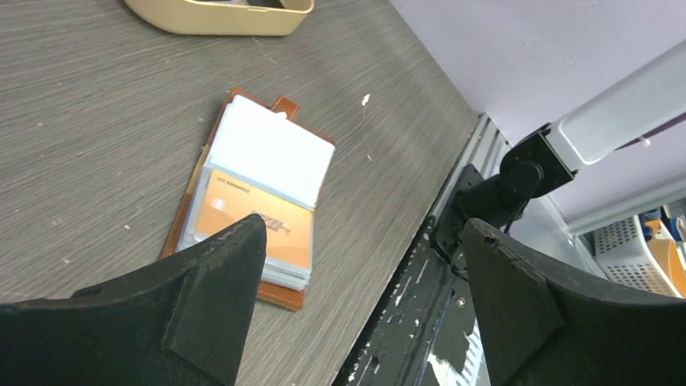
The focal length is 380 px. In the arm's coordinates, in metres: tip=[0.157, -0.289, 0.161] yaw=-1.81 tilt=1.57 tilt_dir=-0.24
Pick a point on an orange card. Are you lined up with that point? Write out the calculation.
Orange card: pixel (234, 199)
Where the gripper would land if it went straight down: (214, 321)
Offset right in the picture: about -0.014 m (as if seen from straight overhead; perspective puts the point's pixel right of the landing spot)
Offset up in the picture: about 0.078 m
Picture right, in the arm's axes = (cos(yaw), sin(yaw)) = (cos(-1.81), sin(-1.81)) = (-0.237, -0.972)
Picture up, in the arm's axes = (-sin(yaw), cos(yaw)) = (0.972, -0.237)
Move = offset right * picture right + offset up * picture up = -0.014 * (-0.237, -0.972) + 0.078 * (0.972, -0.237) = (0.079, -0.005) m
New position = tip + move = (0.157, -0.289) + (0.079, -0.005) = (0.236, -0.294) m
Length of the move = sqrt(0.079^2 + (-0.005)^2) = 0.079 m
Lined up (within 0.02 m)? 0.079 >= 0.02, so no
